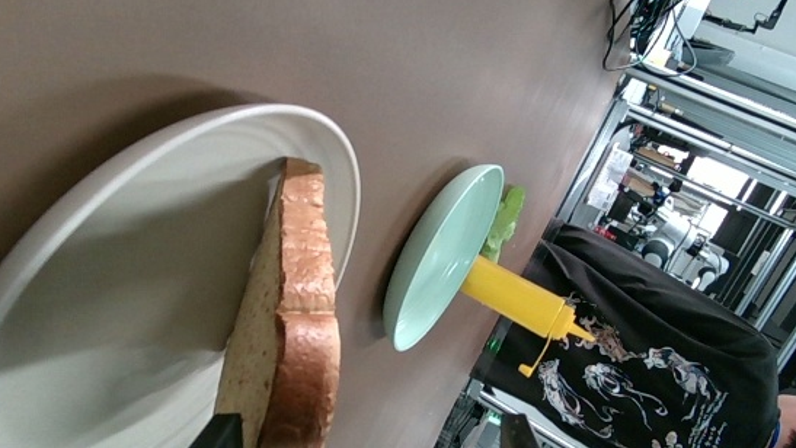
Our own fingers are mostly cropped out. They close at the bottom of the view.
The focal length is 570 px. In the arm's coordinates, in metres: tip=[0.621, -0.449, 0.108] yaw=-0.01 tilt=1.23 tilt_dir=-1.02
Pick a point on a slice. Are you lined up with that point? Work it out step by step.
Slice: pixel (278, 381)
Spot straight below the gripper: (316, 396)
Error right in the picture ≈ -0.003 m
Error up in the picture ≈ 0.006 m
Picture right, in the arm's axes = (cos(yaw), sin(yaw)) = (cos(-0.01), sin(-0.01)) = (1.000, -0.010)
Picture up, in the arm's axes = (-sin(yaw), cos(yaw)) = (0.010, 1.000)
Move = error right × picture right + error up × picture up = -0.003 × (1.000, -0.010) + 0.006 × (0.010, 1.000) = (-0.003, 0.006) m
Target = tip + move = (0.621, -0.449) + (-0.003, 0.006) = (0.618, -0.443) m
Distance to move = √((-0.003)² + 0.006²) = 0.007 m
Lined up (within 0.02 m)? 0.007 < 0.02, so yes
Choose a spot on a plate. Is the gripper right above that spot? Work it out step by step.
Plate: pixel (77, 383)
Spot straight below the gripper: (316, 396)
Error right in the picture ≈ -0.039 m
Error up in the picture ≈ -0.024 m (measured parallel to the ground, though from here the point appears above the landing spot)
Picture right, in the arm's axes = (cos(yaw), sin(yaw)) = (cos(-0.01), sin(-0.01)) = (1.000, -0.010)
Picture up, in the arm's axes = (-sin(yaw), cos(yaw)) = (0.010, 1.000)
Move = error right × picture right + error up × picture up = -0.039 × (1.000, -0.010) + (-0.024) × (0.010, 1.000) = (-0.039, -0.024) m
Target = tip + move = (0.621, -0.449) + (-0.039, -0.024) = (0.582, -0.473) m
Distance to move = √((-0.039)² + (-0.024)²) = 0.046 m
Lined up (within 0.02 m)? 0.046 ≥ 0.02, so no
